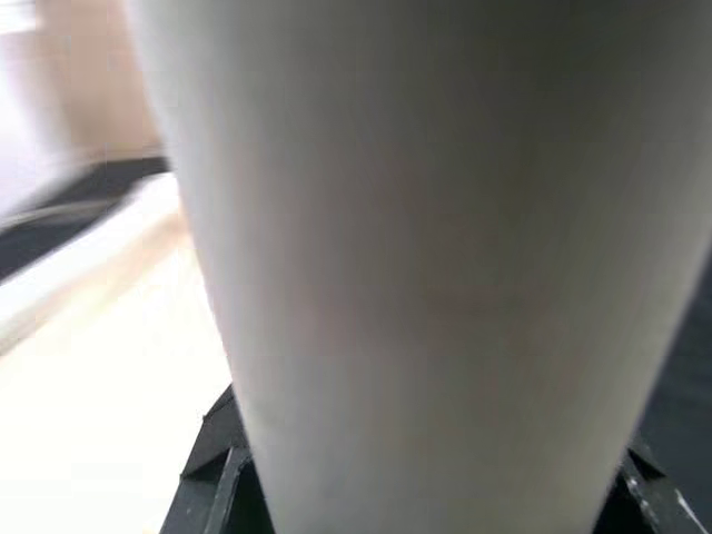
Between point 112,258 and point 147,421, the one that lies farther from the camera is point 112,258.
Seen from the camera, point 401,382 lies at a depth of 4.9 cm.
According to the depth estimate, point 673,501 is 6.0 cm from the camera.
